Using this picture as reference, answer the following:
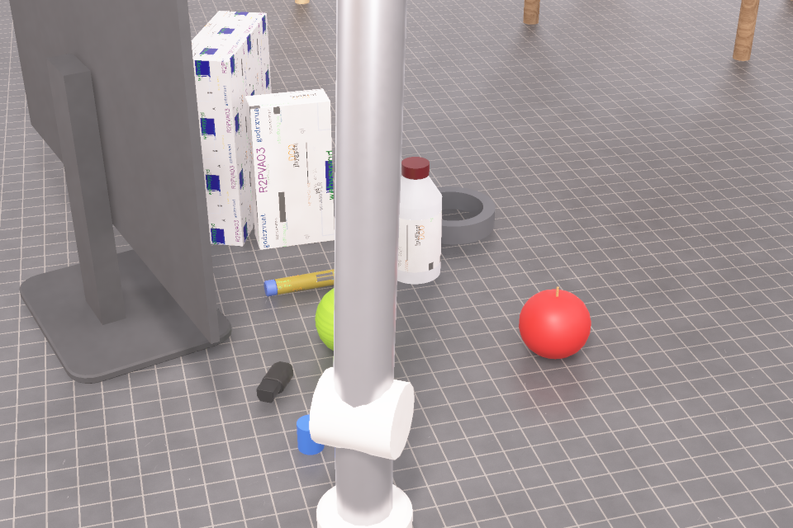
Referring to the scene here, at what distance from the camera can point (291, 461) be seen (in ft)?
3.231

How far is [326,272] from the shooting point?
1231 mm

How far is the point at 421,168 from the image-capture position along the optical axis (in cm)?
119.0

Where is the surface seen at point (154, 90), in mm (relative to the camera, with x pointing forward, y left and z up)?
(884, 190, 137)

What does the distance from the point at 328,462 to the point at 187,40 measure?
1.279ft

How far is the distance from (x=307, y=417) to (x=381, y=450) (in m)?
0.194

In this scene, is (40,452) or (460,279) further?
(460,279)

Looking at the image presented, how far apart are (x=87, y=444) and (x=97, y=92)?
1.051 ft

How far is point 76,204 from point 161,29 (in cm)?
33.4

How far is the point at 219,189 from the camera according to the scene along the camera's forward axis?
4.206 ft

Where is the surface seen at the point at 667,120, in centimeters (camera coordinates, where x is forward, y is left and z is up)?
(164.3, -39.6, 21.0)

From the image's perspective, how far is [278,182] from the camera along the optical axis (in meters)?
1.273

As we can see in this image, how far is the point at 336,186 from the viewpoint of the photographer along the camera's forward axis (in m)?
0.754

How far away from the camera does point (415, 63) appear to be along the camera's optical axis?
6.054ft

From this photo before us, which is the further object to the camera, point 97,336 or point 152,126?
point 97,336

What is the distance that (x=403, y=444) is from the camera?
84.4 cm

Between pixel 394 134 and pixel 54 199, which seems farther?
pixel 54 199
